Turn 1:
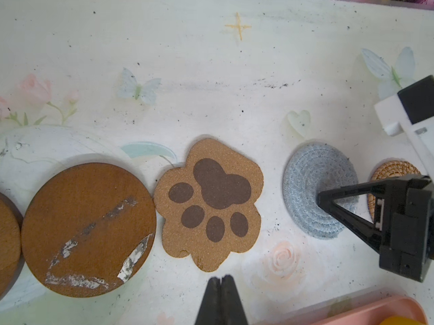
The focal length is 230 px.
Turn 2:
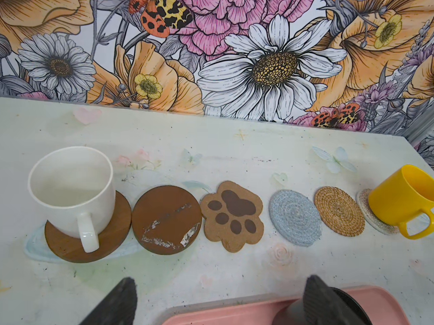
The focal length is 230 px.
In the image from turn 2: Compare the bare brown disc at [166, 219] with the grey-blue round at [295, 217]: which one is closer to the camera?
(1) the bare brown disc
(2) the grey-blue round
(1)
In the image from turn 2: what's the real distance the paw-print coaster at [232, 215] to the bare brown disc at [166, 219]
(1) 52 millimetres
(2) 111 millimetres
(2)
